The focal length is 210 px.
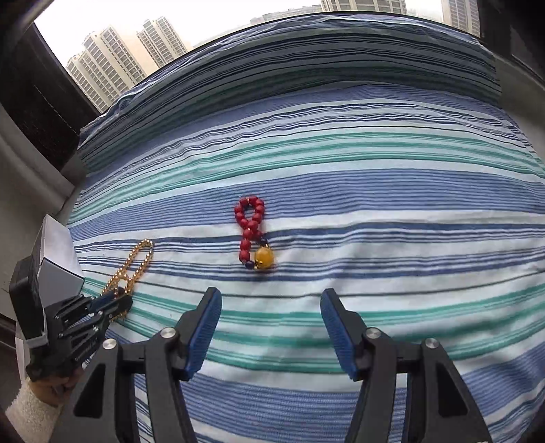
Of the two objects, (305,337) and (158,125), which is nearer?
(305,337)

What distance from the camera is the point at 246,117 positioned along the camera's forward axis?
0.313 meters

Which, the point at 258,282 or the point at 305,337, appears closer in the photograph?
the point at 305,337

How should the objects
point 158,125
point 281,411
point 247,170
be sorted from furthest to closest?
point 158,125, point 247,170, point 281,411

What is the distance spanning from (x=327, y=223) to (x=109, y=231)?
0.358 metres

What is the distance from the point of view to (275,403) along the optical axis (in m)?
0.113

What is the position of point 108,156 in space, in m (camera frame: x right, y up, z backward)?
(-0.491, 0.205, -0.472)

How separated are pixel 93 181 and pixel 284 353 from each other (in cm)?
72.3

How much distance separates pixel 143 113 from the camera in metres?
0.377

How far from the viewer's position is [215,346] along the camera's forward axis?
5.91 inches

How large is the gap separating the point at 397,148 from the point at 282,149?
134mm

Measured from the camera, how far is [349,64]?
0.265 meters

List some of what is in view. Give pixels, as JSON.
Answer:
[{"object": "red bead bracelet", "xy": [250, 223]}]

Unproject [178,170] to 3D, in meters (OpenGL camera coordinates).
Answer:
(-0.144, 0.080, -0.298)

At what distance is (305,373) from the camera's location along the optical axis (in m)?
0.120

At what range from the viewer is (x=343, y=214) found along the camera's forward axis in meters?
0.176

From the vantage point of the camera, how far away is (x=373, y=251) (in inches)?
5.89

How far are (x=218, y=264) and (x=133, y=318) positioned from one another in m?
0.134
